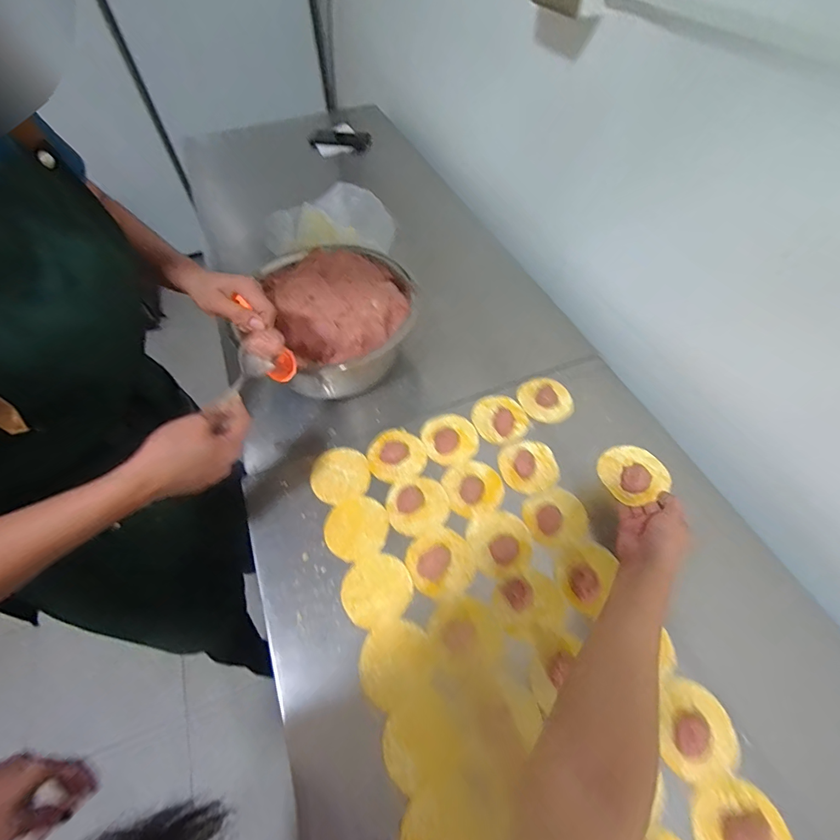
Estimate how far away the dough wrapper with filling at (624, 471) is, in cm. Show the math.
Edge pixels: (597, 476), (671, 476)
Actual size: about 9.2 cm
Apparent size = 671 - 597 = 74 px
Focal length: about 430 px
Depth = focal length * actual size / apparent size = 430 * 9.2 / 74 = 53.5 cm
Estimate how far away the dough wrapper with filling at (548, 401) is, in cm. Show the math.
Edge pixels: (517, 400), (573, 400)
Actual size: about 8.9 cm
Apparent size = 573 - 517 = 56 px
Depth = focal length * actual size / apparent size = 430 * 8.9 / 56 = 68.3 cm
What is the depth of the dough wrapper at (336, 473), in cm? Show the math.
Edge pixels: (310, 476), (371, 476)
Actual size: about 8.8 cm
Apparent size = 371 - 310 = 61 px
Depth = focal length * actual size / apparent size = 430 * 8.8 / 61 = 62.0 cm
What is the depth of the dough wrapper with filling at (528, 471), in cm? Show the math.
Edge pixels: (498, 467), (558, 467)
Actual size: about 8.7 cm
Apparent size = 558 - 498 = 60 px
Depth = focal length * actual size / apparent size = 430 * 8.7 / 60 = 62.3 cm
